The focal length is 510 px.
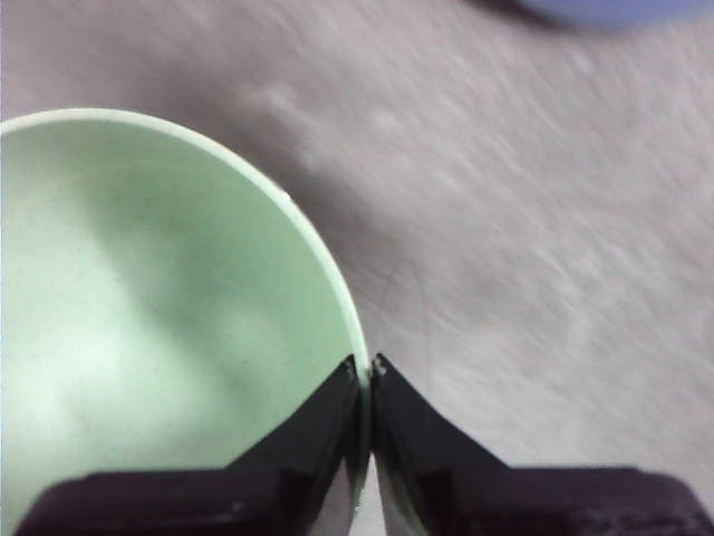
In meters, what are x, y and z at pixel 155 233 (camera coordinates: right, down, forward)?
(-0.064, -0.011, 0.154)

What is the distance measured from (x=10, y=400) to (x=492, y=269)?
0.562 ft

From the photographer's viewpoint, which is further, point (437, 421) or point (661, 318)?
point (661, 318)

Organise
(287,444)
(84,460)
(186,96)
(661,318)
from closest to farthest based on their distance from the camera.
(287,444) → (84,460) → (661,318) → (186,96)

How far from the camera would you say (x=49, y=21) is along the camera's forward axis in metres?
0.23

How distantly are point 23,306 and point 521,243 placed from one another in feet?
0.58

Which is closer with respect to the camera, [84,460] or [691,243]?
[84,460]

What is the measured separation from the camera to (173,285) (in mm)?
160

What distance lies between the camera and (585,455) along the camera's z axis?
0.652 feet

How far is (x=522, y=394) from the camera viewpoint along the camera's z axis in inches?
7.96

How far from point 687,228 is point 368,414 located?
0.16 metres

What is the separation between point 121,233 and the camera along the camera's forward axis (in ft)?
0.51

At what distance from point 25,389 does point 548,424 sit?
18.2cm

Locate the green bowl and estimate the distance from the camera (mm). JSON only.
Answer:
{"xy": [146, 324], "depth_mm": 162}

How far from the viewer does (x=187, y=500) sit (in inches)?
2.11

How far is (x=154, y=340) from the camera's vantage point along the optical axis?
162 mm

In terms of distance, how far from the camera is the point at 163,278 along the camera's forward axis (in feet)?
0.53

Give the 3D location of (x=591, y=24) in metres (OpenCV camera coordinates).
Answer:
(0.092, -0.100, 0.207)
